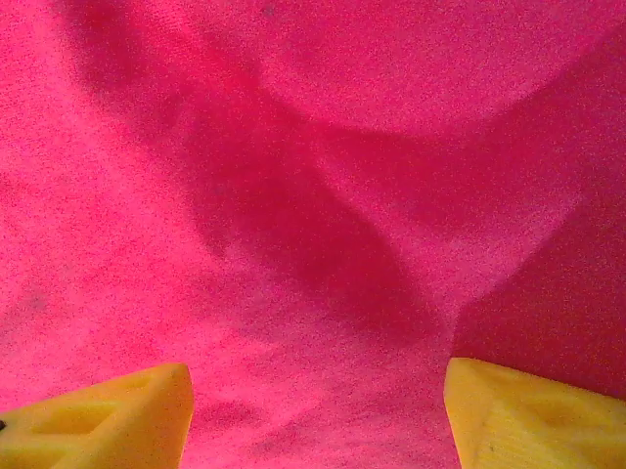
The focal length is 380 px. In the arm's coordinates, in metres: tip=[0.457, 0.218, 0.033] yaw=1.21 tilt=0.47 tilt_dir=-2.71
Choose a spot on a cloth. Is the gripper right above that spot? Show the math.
Cloth: at (305, 200)
Going straight down, the gripper lands at: (323, 372)
Offset right in the picture ~ -0.002 m
Offset up in the picture ~ 0.044 m
Picture right, in the arm's axes = (cos(yaw), sin(yaw)) = (cos(1.21), sin(1.21)) = (0.353, 0.936)
Picture up, in the arm's axes = (-sin(yaw), cos(yaw)) = (-0.936, 0.353)
Move = offset right * picture right + offset up * picture up = -0.002 * (0.353, 0.936) + 0.044 * (-0.936, 0.353) = (-0.042, 0.014) m
New position = tip + move = (0.457, 0.218) + (-0.042, 0.014) = (0.415, 0.232) m
Length of the move = sqrt((-0.042)**2 + 0.014**2) = 0.044 m
Lined up (within 0.02 m)? 0.044 >= 0.02, so no
